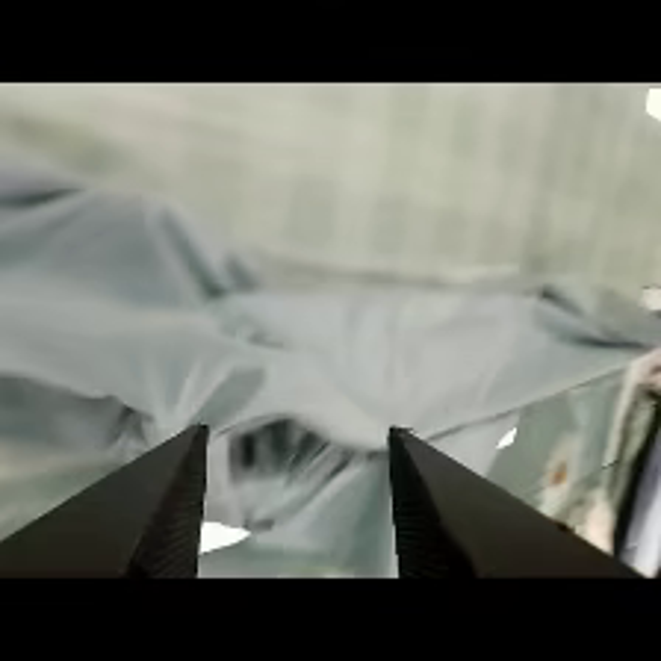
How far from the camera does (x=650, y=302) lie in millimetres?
951

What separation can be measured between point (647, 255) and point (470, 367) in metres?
0.433

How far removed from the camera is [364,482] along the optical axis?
20.27 inches

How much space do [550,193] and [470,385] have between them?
19.0cm

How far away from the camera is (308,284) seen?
16.42 inches

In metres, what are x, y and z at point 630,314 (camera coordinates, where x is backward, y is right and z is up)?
(-0.894, 0.406, 0.035)

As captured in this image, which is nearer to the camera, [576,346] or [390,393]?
[390,393]

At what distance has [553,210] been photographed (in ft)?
2.130

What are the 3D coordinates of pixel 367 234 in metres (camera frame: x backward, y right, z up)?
(-0.448, 0.037, 0.068)

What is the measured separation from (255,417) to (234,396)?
0.081ft

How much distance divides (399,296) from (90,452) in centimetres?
24.6

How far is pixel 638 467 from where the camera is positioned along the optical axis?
107.0cm

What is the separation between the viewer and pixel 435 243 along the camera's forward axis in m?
0.510

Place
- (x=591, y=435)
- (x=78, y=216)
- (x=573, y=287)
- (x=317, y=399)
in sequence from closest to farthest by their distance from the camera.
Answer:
(x=78, y=216) < (x=317, y=399) < (x=573, y=287) < (x=591, y=435)

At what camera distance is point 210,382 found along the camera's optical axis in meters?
0.376

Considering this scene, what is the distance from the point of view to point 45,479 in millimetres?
316

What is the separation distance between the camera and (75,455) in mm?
325

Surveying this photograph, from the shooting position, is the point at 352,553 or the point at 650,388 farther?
the point at 650,388

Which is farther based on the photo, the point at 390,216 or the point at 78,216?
the point at 390,216

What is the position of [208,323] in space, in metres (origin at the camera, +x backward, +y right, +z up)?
(-0.365, -0.051, 0.010)

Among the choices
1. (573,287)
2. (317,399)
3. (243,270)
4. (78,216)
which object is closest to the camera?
(78,216)

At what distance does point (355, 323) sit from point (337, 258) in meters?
0.050

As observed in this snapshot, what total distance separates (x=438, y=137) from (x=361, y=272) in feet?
0.371
